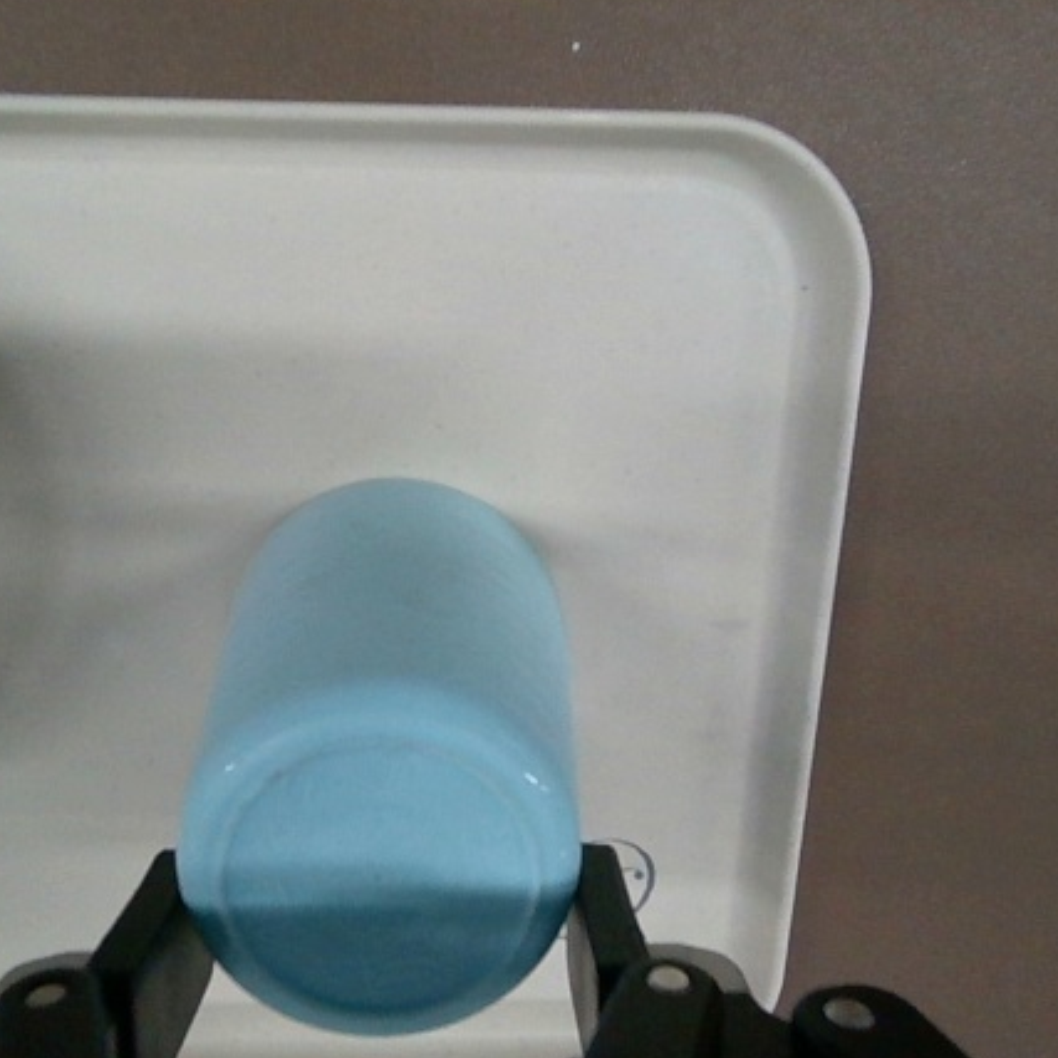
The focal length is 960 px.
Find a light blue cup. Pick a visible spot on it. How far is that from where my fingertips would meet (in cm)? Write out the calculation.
Where the fingertips would meet: pixel (388, 891), depth ~ 16.4 cm
Light blue cup: pixel (377, 851), depth ~ 13.1 cm
Ahead = object depth - fingertip depth = 13.1 - 16.4 = -3.3 cm
Right of the fingertips ~ 0.1 cm
Down from the fingertips ~ -1.8 cm
Total distance = sqrt(ahead**2 + right**2 + down**2) = sqrt((-3.3)**2 + 0.1**2 + (-1.8)**2) = 3.8 cm
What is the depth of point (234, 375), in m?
0.19
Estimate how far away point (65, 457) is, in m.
0.20
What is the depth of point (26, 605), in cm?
20.3
